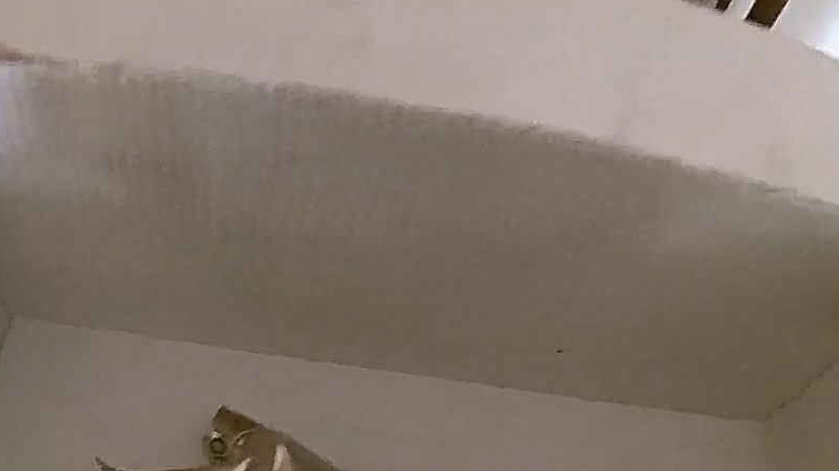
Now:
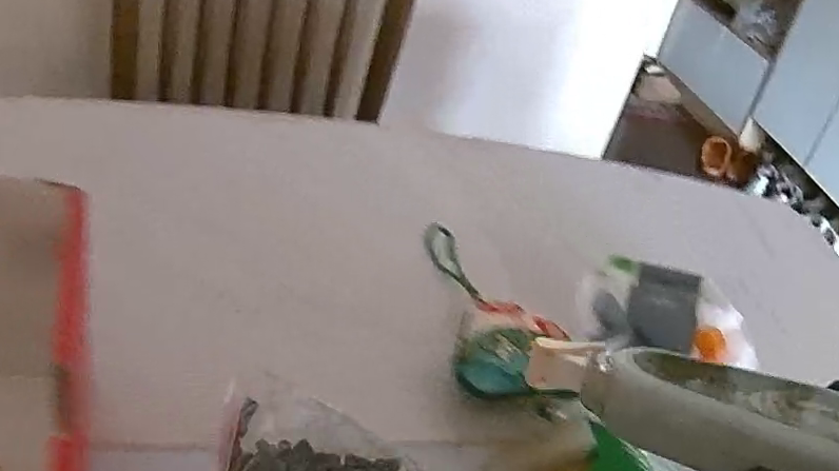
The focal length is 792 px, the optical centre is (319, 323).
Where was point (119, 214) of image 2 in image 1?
[739, 172]
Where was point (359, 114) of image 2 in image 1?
[752, 14]
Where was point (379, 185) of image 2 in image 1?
out of view
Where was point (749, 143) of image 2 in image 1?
out of view
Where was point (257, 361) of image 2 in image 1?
out of view
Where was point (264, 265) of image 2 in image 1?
out of view
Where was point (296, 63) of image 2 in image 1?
out of view
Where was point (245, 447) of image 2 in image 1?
moved
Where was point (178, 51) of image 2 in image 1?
out of view
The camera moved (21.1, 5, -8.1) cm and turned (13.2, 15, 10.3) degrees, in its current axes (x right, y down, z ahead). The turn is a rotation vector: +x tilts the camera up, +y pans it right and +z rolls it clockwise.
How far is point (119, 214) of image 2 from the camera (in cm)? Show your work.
In image 1: (739, 172)
Lens distortion: too large to triangulate
Depth ≈ 45.2 cm
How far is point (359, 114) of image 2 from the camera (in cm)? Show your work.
In image 1: (752, 14)
Lens distortion: too large to triangulate
Depth ≈ 120.8 cm
